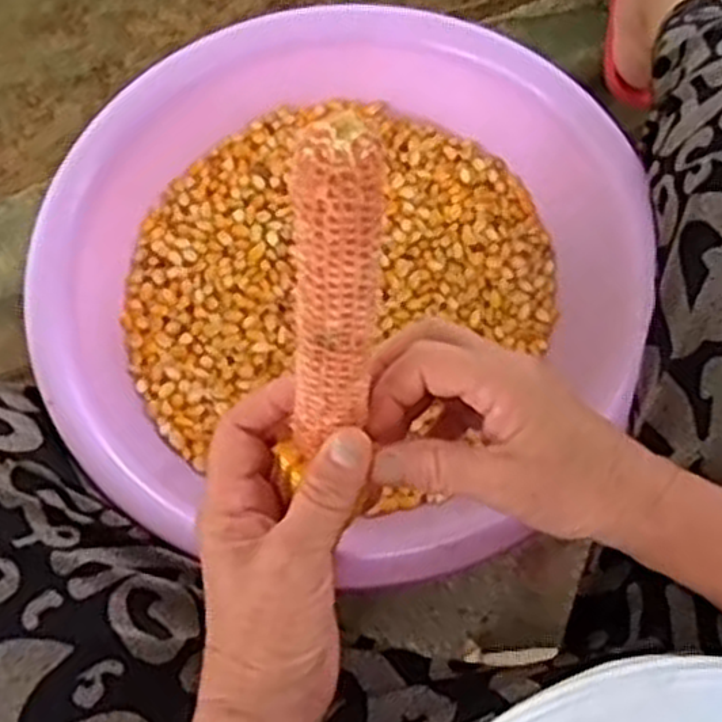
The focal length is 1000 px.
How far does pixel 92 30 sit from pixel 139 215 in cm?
41.8

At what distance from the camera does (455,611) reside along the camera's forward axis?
33.27 inches

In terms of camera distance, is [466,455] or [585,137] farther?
[585,137]

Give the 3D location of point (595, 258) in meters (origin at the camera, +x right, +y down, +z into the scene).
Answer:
(0.137, -0.060, 0.574)

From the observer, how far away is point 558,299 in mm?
606

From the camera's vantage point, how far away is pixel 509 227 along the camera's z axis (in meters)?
0.61

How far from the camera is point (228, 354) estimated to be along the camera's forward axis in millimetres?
585

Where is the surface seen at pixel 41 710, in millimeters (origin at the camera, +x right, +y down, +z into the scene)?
(-127, 139, 413)

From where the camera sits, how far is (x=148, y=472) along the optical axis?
20.28 inches

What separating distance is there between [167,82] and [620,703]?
0.41m

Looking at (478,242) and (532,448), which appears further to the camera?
(478,242)

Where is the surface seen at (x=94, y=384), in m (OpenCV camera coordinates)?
(-0.140, 0.012, 0.532)

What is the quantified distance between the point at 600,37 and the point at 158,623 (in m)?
0.62

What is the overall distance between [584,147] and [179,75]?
237 mm

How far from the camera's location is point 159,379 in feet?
1.90

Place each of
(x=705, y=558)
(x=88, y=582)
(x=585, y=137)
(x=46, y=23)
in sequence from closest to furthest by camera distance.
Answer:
(x=705, y=558)
(x=88, y=582)
(x=585, y=137)
(x=46, y=23)

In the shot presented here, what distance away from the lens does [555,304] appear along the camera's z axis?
60.7 centimetres

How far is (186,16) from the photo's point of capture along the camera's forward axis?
0.93 metres

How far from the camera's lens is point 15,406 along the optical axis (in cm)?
51.6

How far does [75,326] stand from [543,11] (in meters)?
0.52

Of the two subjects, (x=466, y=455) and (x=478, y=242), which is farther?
(x=478, y=242)

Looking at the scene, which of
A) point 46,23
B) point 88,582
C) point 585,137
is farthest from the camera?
point 46,23

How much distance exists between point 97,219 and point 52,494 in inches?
6.80
